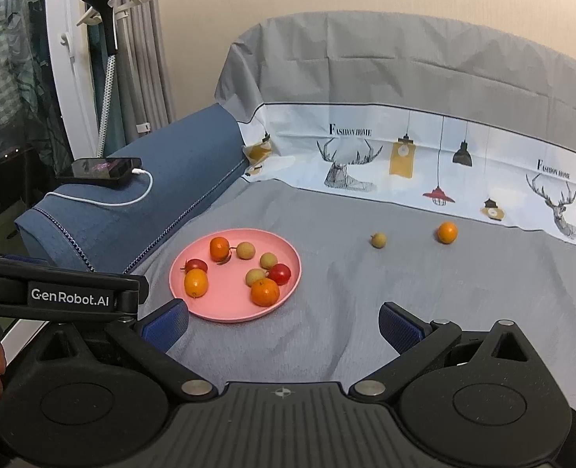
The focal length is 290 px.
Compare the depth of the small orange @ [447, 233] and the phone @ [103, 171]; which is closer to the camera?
the phone
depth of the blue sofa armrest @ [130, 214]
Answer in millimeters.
about 401 mm
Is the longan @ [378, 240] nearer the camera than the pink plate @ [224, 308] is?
nope
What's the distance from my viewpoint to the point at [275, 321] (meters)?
about 0.37 m
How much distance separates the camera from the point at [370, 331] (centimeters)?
about 35 cm
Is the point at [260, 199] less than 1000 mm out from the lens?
yep
